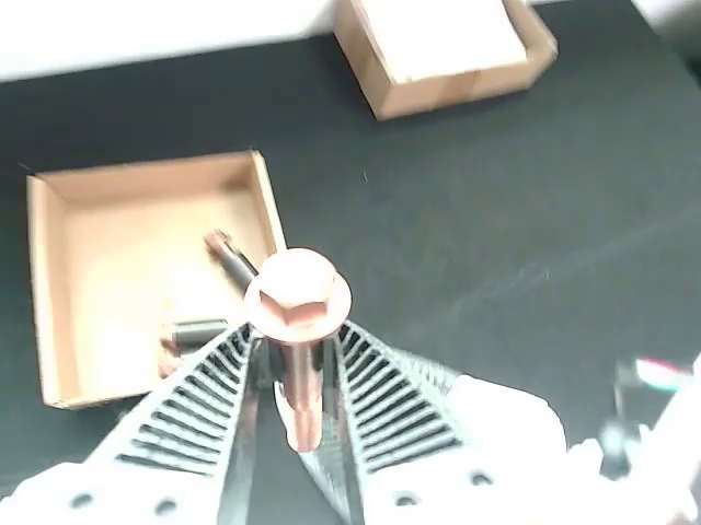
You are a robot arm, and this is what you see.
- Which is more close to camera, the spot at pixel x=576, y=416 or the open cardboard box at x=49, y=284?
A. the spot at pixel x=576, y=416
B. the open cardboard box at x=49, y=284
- B
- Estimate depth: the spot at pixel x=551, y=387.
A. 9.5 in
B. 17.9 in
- B
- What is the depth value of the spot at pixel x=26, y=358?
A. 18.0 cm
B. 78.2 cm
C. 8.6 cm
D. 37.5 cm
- D
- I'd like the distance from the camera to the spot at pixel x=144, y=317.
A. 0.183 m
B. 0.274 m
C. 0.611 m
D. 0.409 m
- D
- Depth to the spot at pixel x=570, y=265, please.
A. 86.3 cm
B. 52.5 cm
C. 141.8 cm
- B
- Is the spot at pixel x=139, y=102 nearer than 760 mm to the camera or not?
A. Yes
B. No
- A
